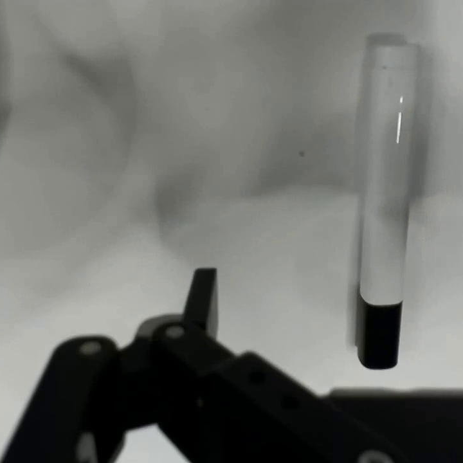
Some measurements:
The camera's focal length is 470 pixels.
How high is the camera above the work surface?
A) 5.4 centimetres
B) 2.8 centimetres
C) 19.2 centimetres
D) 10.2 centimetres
C) 19.2 centimetres

